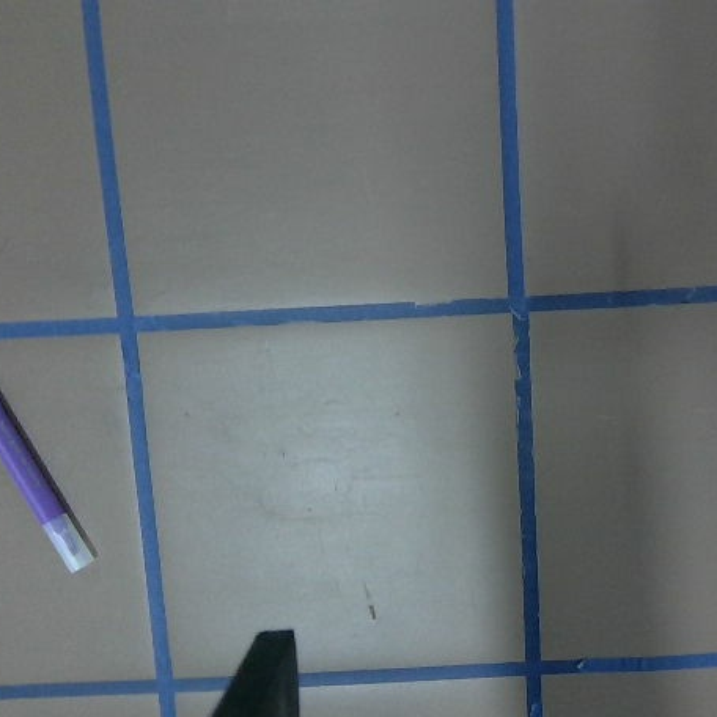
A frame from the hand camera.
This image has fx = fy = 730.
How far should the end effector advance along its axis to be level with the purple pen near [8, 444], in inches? 11.2 in
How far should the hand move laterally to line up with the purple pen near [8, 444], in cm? 29.1 cm left
